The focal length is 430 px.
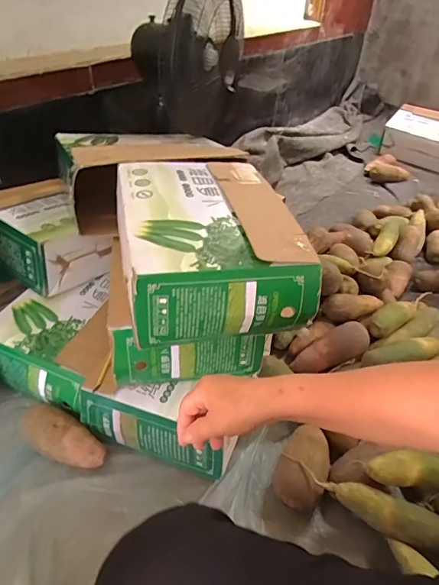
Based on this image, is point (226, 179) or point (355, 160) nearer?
point (226, 179)

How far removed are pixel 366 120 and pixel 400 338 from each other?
1.696 m

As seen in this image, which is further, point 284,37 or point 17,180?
point 284,37

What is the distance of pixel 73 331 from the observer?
869 mm

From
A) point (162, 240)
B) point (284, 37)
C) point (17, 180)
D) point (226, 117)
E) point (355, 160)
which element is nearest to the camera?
point (162, 240)

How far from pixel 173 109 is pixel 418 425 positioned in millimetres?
881

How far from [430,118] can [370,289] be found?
4.554 feet

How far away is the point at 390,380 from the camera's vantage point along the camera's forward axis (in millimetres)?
371

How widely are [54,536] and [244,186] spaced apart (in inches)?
25.83

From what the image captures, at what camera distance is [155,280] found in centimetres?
53.9

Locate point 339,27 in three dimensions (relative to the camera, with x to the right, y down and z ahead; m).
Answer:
(0.547, -1.204, 1.933)

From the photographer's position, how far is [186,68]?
2.937 feet

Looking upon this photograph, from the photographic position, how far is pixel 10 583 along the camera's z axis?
2.068ft

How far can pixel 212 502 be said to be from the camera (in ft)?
2.467

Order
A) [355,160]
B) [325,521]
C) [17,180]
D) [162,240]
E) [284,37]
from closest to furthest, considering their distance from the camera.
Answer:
[162,240] < [325,521] < [17,180] < [284,37] < [355,160]

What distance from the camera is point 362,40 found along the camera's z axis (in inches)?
82.05

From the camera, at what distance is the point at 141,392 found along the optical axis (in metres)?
0.745

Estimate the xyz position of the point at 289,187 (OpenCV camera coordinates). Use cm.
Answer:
(28.5, -42.9, 173.4)

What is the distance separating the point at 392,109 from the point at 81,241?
208.3cm

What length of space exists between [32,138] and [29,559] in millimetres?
885

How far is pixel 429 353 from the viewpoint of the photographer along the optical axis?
2.995 feet

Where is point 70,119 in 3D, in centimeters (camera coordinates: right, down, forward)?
(-37.3, -43.4, 106.7)

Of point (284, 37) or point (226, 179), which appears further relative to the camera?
point (284, 37)
